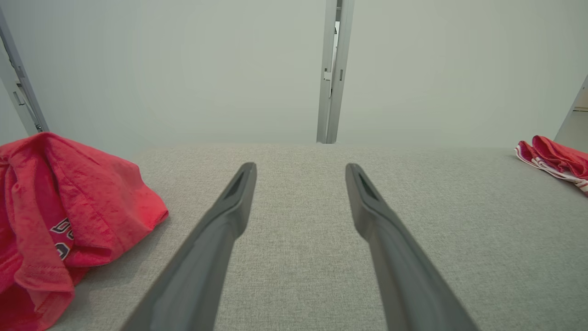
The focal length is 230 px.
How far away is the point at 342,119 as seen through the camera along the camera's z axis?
0.822 m

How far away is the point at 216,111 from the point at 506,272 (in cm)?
80.9

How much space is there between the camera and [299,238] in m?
0.266

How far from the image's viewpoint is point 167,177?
37.9 cm

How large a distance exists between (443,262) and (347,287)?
11.5 cm

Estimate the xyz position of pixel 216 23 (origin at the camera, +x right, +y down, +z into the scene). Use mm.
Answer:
(-234, -408, 668)

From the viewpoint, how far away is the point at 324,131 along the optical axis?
33.07 inches

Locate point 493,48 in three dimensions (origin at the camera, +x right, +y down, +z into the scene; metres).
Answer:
(0.666, -0.367, 0.716)

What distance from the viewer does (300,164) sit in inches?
16.45

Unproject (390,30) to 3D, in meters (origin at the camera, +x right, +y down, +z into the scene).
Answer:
(0.302, -0.400, 0.689)

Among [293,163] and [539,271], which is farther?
[293,163]

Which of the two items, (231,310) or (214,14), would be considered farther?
(214,14)

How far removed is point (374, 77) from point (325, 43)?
203 mm

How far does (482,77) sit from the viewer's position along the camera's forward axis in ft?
2.488

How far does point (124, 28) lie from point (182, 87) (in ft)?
0.756

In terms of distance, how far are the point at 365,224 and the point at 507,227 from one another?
33.8cm

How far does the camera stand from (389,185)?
0.360 m

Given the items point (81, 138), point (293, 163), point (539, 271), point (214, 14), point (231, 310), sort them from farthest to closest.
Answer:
1. point (81, 138)
2. point (214, 14)
3. point (293, 163)
4. point (539, 271)
5. point (231, 310)

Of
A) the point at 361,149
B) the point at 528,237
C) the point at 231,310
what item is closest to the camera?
the point at 231,310

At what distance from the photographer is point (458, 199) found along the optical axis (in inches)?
13.09

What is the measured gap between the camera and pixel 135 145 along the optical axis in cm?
84.2

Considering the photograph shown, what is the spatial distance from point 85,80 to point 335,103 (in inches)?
33.89

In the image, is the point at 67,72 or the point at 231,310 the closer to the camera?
the point at 231,310
